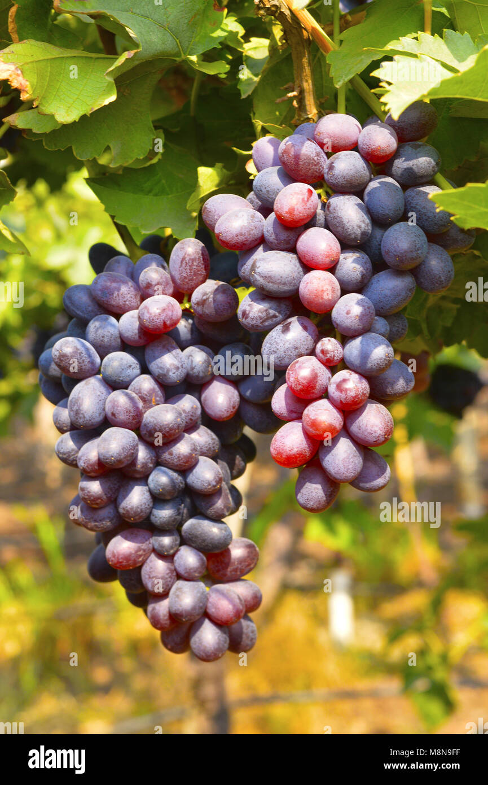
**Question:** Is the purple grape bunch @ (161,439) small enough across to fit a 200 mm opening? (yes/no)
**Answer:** yes

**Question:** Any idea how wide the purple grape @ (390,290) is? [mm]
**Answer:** 21 mm

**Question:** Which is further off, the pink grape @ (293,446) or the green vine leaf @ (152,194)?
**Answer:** the green vine leaf

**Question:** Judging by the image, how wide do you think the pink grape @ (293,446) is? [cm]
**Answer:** 2.1 cm

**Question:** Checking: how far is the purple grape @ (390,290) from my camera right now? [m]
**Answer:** 0.460 m

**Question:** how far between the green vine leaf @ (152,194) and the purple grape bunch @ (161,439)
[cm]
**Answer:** 15.1 cm

